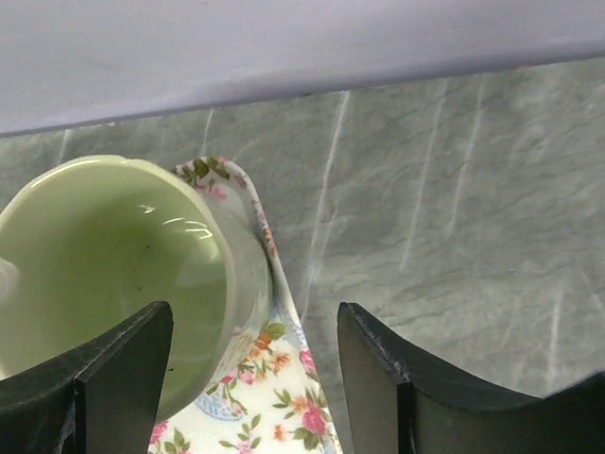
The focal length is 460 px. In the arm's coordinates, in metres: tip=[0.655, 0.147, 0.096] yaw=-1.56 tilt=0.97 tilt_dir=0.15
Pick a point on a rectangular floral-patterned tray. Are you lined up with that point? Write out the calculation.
Rectangular floral-patterned tray: at (245, 451)
Going straight down, the gripper lands at: (292, 305)
Gap right in the picture ~ -0.024 m
Gap up in the picture ~ -0.071 m
Picture right, in the arm's axes = (cos(yaw), sin(yaw)) = (cos(-1.56), sin(-1.56)) = (0.011, -1.000)
Picture up, in the arm's axes = (-sin(yaw), cos(yaw)) = (1.000, 0.011)
Move = gap right * picture right + gap up * picture up = -0.024 * (0.011, -1.000) + (-0.071) * (1.000, 0.011) = (-0.071, 0.023) m
Goal = tip + move = (0.655, 0.147) + (-0.071, 0.023) = (0.584, 0.170) m
Distance to move = sqrt((-0.071)**2 + 0.023**2) = 0.075 m
Lined up (within 0.02 m)? 0.075 >= 0.02, so no
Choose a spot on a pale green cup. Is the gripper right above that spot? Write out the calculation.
Pale green cup: at (108, 239)
Going straight down, the gripper lands at: (292, 305)
Gap right in the picture ~ -0.066 m
Gap up in the picture ~ 0.027 m
Picture right, in the arm's axes = (cos(yaw), sin(yaw)) = (cos(-1.56), sin(-1.56)) = (0.011, -1.000)
Picture up, in the arm's axes = (-sin(yaw), cos(yaw)) = (1.000, 0.011)
Move = gap right * picture right + gap up * picture up = -0.066 * (0.011, -1.000) + 0.027 * (1.000, 0.011) = (0.026, 0.066) m
Goal = tip + move = (0.655, 0.147) + (0.026, 0.066) = (0.681, 0.213) m
Distance to move = sqrt(0.026**2 + 0.066**2) = 0.071 m
Lined up (within 0.02 m)? 0.071 >= 0.02, so no
